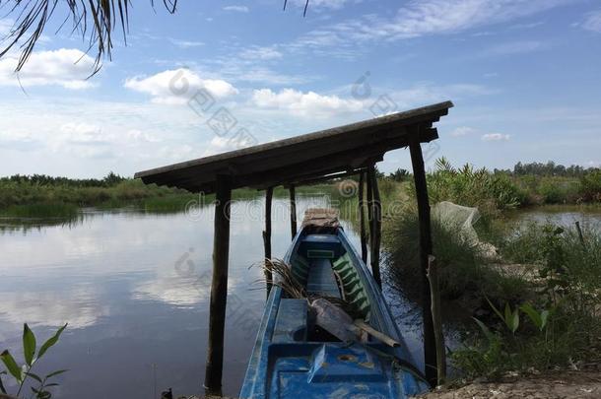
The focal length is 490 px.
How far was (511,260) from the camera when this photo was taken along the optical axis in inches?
335

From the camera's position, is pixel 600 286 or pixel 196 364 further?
pixel 196 364

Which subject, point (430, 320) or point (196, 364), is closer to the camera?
point (430, 320)

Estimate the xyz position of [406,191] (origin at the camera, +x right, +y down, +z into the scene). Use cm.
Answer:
(353, -26, 1644)

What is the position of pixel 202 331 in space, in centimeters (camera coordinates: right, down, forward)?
(-150, 202, 755)

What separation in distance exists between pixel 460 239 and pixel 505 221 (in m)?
6.25

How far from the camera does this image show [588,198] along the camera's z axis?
24516 millimetres

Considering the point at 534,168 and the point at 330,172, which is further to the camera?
the point at 534,168

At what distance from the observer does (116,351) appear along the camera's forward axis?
6773 millimetres

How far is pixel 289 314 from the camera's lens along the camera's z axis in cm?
500

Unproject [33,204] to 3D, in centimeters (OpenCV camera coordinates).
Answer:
(-1418, 26, 2623)

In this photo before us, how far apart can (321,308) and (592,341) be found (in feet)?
7.80

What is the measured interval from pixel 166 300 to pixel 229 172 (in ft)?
18.5

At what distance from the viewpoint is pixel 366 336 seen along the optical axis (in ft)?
15.5

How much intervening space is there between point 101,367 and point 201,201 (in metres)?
31.0

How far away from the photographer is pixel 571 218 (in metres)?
16.4

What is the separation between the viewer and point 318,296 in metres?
6.01

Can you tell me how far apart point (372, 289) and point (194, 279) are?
6.15 metres

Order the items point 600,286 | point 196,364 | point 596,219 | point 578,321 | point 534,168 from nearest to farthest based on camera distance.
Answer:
point 578,321, point 600,286, point 196,364, point 596,219, point 534,168

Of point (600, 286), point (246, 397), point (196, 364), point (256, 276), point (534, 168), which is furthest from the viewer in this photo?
point (534, 168)

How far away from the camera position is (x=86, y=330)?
7.71m

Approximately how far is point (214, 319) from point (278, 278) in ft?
5.60

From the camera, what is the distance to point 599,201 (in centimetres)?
2358
